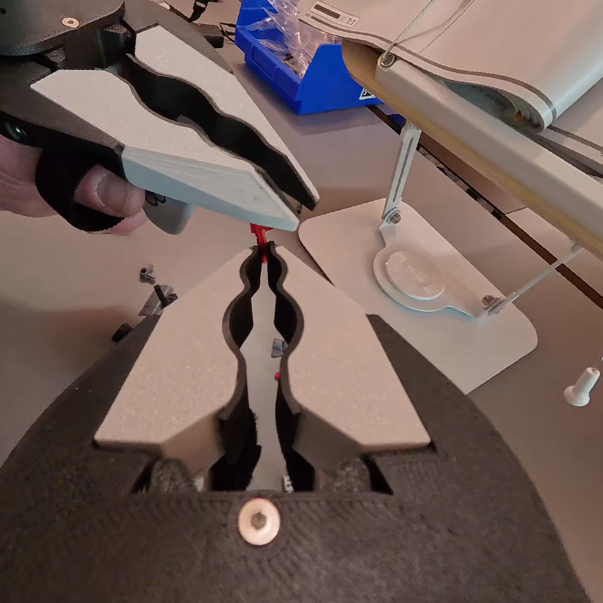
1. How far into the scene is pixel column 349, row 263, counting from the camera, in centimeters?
Maybe 36.8 centimeters.
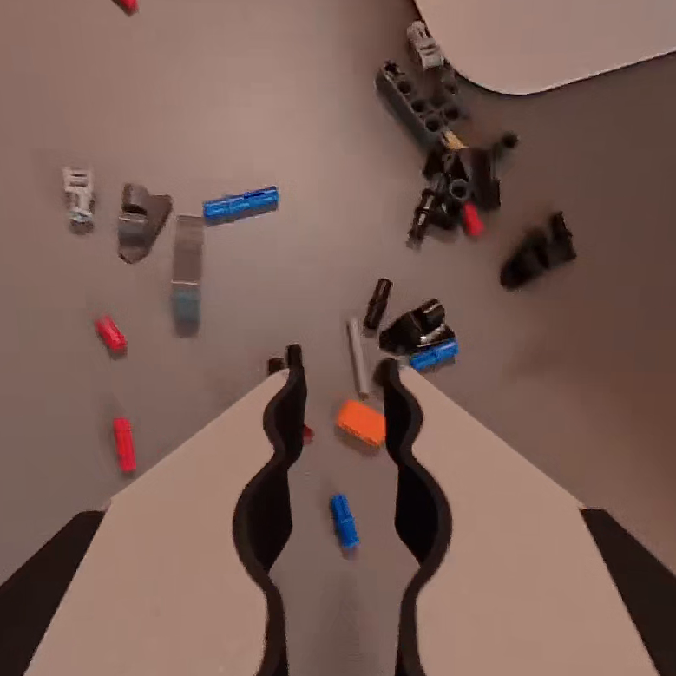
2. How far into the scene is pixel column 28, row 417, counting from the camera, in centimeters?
Maybe 20.3 centimeters.
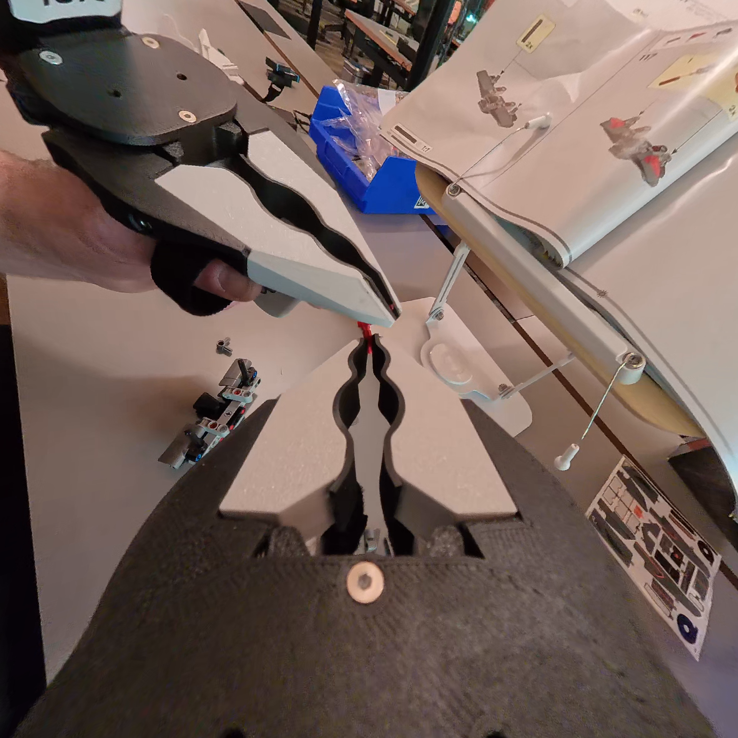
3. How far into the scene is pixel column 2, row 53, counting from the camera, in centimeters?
Maybe 11.2 centimeters.
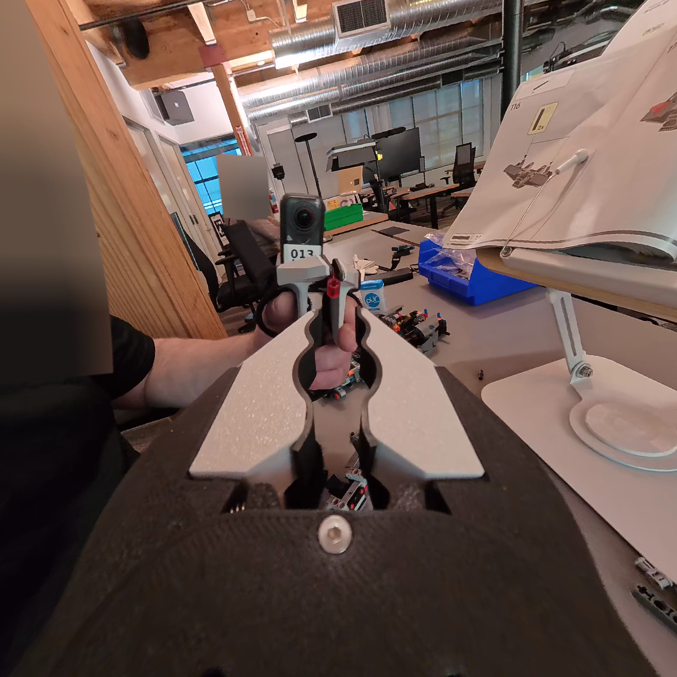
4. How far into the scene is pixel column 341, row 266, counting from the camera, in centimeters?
Maybe 16.7 centimeters.
